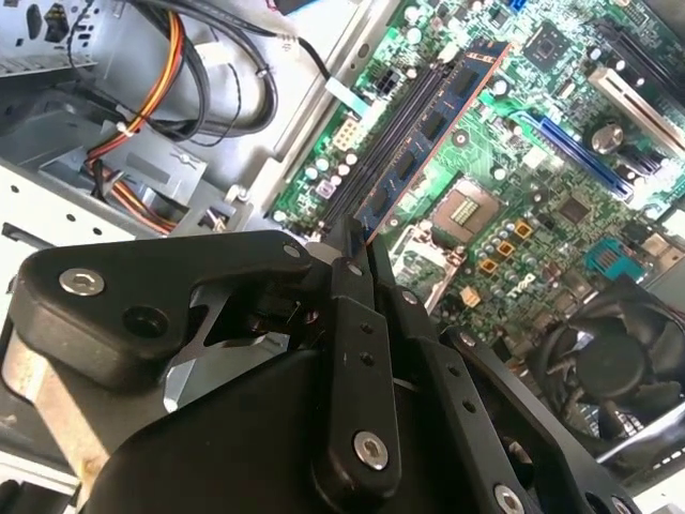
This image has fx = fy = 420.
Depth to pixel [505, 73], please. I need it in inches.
About 10.6 inches from the camera.

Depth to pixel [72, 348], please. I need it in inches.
About 2.5 inches from the camera.

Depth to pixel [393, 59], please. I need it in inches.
About 10.4 inches from the camera.

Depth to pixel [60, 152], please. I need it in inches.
About 9.3 inches from the camera.

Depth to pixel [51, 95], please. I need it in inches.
About 9.0 inches from the camera.

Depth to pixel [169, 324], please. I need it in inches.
About 2.7 inches from the camera.

